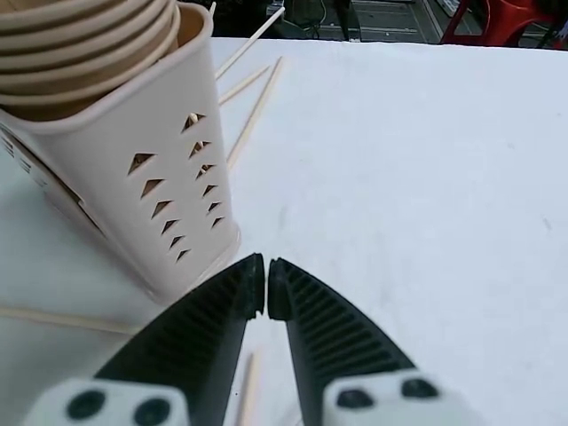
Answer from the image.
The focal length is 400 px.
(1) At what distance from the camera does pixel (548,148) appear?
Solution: approximately 34.7 centimeters
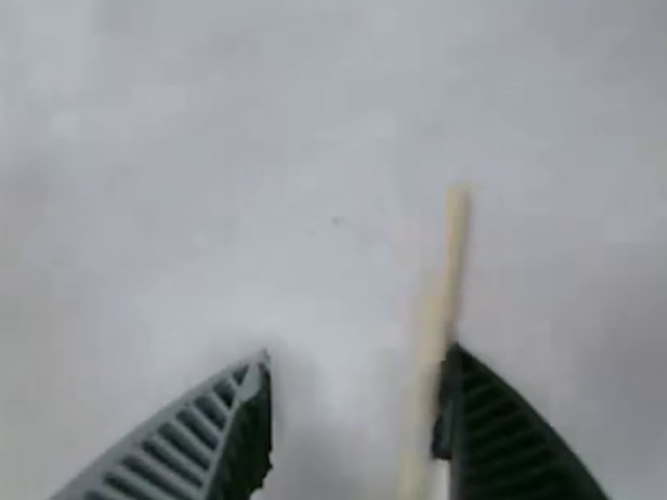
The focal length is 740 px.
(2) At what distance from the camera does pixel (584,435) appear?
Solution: approximately 14.3 centimeters
